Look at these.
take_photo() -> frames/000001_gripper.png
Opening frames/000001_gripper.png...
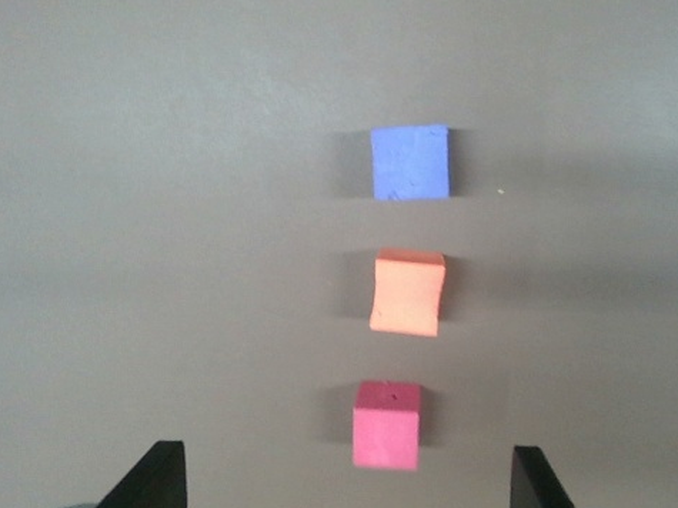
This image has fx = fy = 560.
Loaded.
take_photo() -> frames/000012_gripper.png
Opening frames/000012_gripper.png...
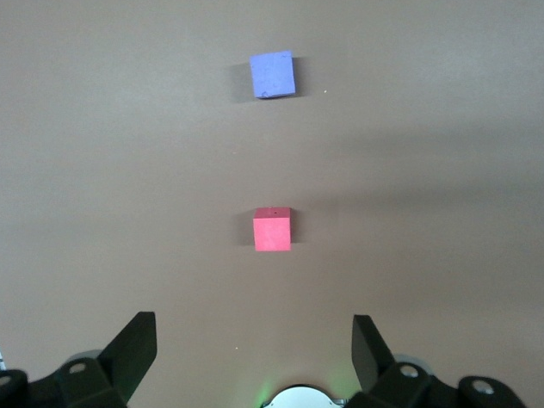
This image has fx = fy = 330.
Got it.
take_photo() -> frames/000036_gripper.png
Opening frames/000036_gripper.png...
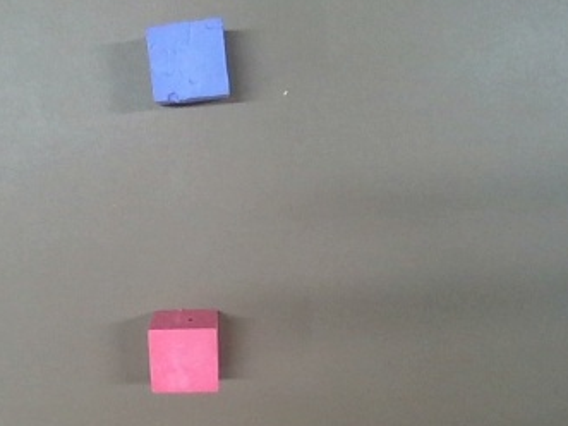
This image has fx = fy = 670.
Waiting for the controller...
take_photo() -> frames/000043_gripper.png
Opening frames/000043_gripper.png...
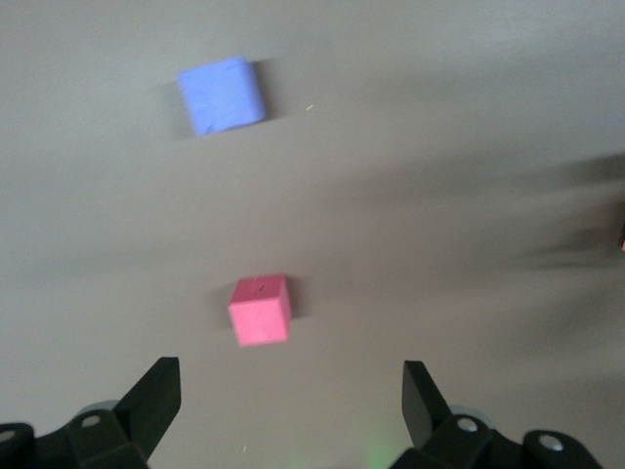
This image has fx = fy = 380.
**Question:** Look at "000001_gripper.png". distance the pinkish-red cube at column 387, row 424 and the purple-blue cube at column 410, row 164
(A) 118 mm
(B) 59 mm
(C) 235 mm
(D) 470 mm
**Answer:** C

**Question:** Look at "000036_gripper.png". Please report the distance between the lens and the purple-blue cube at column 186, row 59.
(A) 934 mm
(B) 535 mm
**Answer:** B

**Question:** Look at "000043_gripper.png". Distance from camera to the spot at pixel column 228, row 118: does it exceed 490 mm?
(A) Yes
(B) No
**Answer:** B

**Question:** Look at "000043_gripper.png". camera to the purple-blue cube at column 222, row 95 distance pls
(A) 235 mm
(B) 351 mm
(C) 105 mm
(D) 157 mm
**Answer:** B

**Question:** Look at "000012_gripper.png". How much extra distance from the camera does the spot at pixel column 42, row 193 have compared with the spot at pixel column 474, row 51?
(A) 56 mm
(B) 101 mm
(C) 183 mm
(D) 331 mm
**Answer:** B

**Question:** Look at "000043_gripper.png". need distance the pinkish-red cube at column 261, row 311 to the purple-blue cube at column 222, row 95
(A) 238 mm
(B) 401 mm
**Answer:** A

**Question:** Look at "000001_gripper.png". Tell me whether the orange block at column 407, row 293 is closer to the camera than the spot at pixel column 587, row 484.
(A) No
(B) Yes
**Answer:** B

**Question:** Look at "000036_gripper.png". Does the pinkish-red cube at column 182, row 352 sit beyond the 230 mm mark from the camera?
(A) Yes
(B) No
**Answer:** A

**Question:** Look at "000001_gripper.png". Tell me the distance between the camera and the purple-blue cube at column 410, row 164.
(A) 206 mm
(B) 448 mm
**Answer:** B

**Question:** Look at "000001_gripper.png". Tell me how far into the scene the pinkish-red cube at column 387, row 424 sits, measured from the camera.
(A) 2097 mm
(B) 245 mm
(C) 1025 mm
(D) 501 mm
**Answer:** D

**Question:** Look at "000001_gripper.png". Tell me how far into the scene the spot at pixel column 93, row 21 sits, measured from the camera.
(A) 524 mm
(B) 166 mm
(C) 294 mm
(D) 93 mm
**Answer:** A

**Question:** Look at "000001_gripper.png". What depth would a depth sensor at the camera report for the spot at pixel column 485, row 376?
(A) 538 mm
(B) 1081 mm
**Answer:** A

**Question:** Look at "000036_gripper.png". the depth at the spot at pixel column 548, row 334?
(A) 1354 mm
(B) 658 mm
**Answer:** B

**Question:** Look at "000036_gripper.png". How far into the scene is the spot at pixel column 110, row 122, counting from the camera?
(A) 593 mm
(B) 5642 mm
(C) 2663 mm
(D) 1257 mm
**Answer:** A

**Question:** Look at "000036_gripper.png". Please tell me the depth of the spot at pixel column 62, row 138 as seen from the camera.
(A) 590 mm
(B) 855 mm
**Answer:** A

